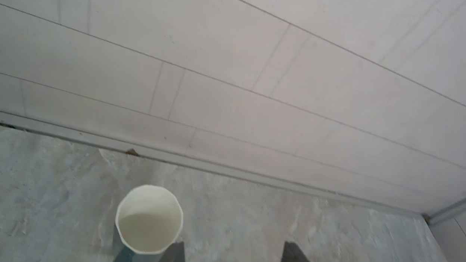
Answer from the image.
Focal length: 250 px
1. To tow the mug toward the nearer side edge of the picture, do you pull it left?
yes
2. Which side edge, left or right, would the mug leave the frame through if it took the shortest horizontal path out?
left
